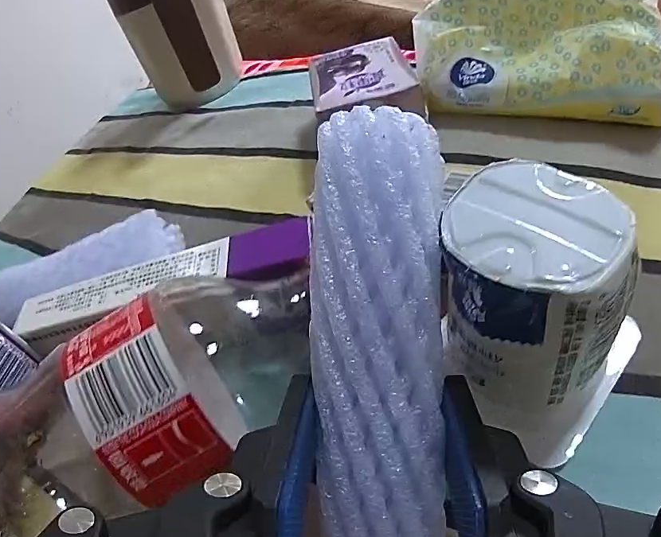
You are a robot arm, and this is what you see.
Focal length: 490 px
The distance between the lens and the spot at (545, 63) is 21.1 cm.
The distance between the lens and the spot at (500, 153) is 21.5 cm.
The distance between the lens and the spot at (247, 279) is 15.8 cm.
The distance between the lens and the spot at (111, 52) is 111.7 cm.
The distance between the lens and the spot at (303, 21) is 48.9 cm.
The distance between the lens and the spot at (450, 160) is 22.1 cm.
